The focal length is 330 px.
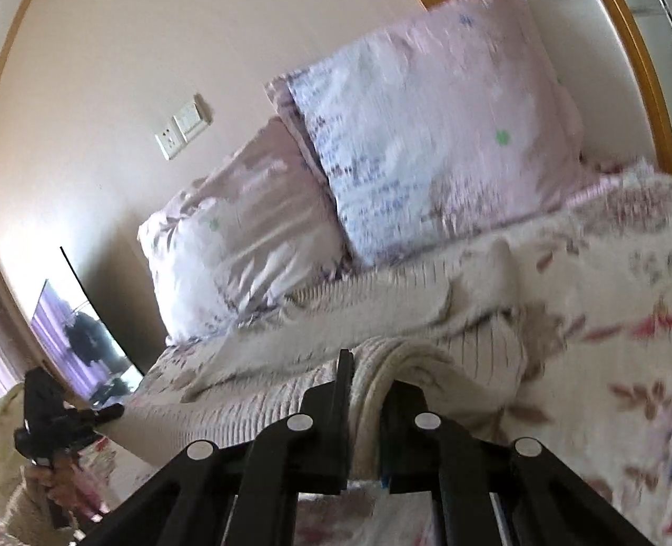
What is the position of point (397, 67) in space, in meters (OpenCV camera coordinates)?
(0.087, -0.314, 0.417)

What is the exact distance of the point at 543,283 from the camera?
291 millimetres

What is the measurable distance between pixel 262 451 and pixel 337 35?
0.642m

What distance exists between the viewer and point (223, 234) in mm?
584

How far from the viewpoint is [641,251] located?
0.749 feet

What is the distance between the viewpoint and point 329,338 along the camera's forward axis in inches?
16.91

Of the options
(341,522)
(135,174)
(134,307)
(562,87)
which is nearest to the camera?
(341,522)

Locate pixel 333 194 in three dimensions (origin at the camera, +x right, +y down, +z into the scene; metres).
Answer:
(-0.005, -0.143, 0.577)

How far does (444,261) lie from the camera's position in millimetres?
439

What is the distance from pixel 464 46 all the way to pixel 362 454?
1.676 feet

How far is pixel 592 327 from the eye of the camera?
0.204m

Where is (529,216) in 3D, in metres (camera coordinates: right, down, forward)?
(0.291, -0.088, 0.423)

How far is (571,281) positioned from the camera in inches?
10.46

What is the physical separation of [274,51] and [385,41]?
251 millimetres

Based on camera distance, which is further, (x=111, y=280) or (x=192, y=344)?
(x=111, y=280)

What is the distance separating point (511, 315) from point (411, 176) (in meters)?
0.275

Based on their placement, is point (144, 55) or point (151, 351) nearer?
point (144, 55)

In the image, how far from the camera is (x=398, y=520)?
0.546 ft

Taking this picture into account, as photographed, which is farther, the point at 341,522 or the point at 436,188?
the point at 436,188

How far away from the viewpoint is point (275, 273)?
0.582 meters

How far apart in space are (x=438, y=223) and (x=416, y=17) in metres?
0.345

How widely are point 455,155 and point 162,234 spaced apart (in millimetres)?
628

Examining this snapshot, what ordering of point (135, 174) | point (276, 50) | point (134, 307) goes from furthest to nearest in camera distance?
point (134, 307), point (135, 174), point (276, 50)
